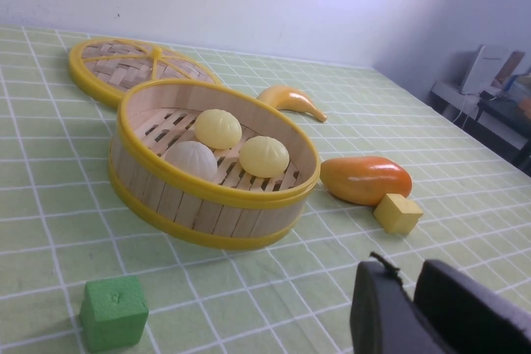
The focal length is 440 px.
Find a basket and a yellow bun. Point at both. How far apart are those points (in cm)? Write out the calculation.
Basket: at (233, 213), depth ≈ 38.4 cm
Yellow bun: at (218, 126), depth ≈ 47.4 cm
Gap in the image plane ≈ 8.8 cm
Depth gap = 47.4 - 38.4 = 9.0 cm
Distance = √(gap in the image plane² + depth gap²) = √(8.8² + 9.0²) = 12.6 cm
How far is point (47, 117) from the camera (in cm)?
48.7
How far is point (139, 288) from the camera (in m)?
0.300
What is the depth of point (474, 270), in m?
0.523
